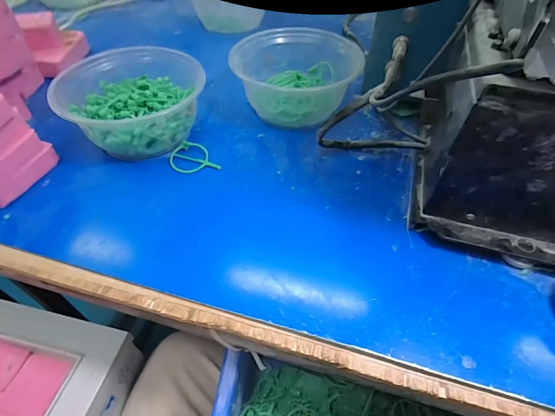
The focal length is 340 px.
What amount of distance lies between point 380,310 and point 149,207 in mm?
203

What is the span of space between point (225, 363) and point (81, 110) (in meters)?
0.262

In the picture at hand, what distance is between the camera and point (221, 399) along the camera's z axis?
0.825ft

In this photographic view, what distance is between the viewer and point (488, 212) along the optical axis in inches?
9.70

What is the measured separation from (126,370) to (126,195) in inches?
9.04

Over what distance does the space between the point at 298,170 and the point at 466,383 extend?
206 mm

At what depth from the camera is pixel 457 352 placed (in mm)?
213

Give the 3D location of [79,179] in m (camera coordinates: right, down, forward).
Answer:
(-0.183, -0.026, 0.310)

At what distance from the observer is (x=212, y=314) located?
0.232m

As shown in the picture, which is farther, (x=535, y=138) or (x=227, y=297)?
(x=227, y=297)

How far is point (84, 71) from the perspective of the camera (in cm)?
32.8

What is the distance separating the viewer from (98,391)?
34.0 cm

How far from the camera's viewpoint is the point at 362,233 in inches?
10.85

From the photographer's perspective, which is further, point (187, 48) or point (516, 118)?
point (187, 48)

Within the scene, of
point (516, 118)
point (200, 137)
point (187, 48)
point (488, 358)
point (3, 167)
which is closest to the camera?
point (516, 118)

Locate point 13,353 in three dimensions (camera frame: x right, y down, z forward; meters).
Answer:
(-0.302, 0.167, 0.385)

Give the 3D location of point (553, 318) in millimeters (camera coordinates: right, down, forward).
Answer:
(187, 75, 227)

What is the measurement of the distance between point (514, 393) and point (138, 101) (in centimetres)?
35.9

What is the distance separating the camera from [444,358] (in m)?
0.211

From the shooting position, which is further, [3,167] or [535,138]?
[3,167]

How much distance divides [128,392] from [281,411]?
0.696 ft

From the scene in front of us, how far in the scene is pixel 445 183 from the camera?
0.784 feet

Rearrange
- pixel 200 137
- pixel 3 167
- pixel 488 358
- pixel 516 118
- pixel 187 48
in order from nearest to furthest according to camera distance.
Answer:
pixel 516 118 < pixel 488 358 < pixel 3 167 < pixel 200 137 < pixel 187 48
